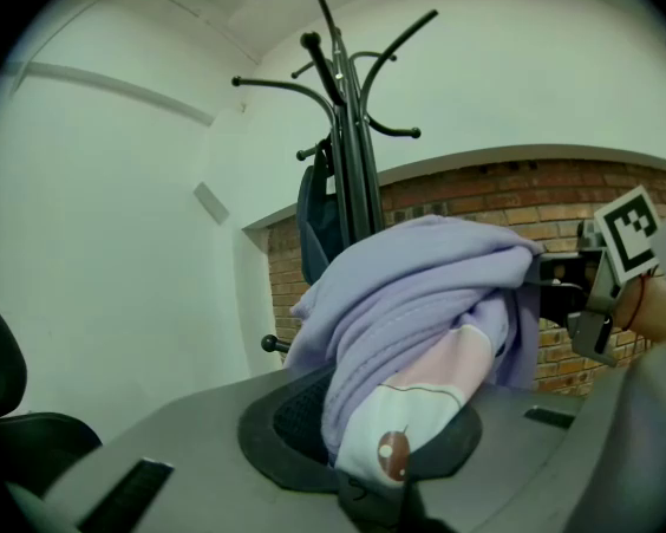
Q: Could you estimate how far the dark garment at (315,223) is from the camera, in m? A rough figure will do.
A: 0.23 meters.
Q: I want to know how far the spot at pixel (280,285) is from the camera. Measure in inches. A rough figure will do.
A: 37 inches.
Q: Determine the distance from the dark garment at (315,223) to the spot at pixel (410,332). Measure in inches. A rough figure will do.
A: 7 inches.
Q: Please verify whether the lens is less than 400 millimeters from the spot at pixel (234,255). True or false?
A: False.
